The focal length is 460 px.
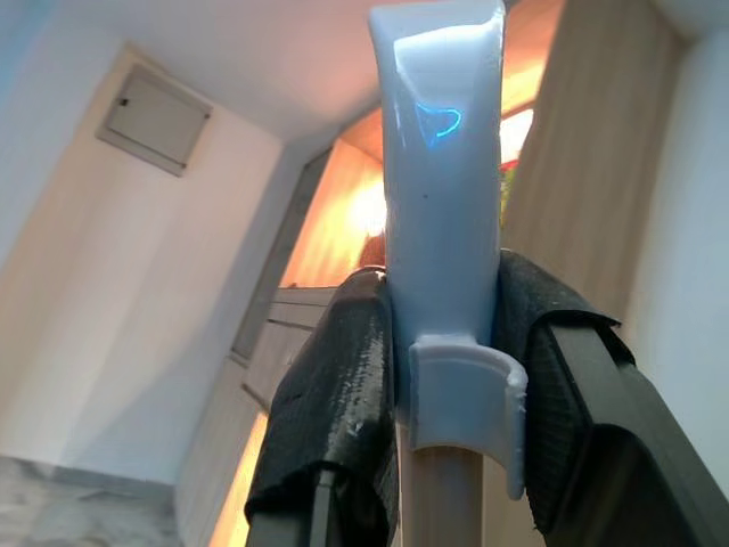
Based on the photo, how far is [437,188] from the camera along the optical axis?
0.08 metres

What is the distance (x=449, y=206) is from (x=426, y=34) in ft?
0.11

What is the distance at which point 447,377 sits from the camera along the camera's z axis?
0.07 meters

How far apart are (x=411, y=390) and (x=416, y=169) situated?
3.8 cm

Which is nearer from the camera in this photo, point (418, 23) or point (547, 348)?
point (547, 348)

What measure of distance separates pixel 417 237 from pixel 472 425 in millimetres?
32

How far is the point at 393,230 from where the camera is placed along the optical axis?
0.271ft

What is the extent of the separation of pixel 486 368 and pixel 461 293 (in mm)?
14

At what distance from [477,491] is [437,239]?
0.143ft

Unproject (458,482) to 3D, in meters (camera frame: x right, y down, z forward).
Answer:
(0.016, 0.037, 0.079)

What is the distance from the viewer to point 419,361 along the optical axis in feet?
0.25

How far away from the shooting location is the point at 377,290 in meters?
0.08

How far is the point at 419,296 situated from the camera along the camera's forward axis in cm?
8.1

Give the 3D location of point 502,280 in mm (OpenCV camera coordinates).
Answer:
(25, 2, 82)

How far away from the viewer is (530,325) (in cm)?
6.9

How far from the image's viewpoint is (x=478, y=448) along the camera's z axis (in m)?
0.07

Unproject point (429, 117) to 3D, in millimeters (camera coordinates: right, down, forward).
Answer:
(11, -26, 80)

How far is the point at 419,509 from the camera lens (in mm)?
84

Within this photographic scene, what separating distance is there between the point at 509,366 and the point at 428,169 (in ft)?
0.12
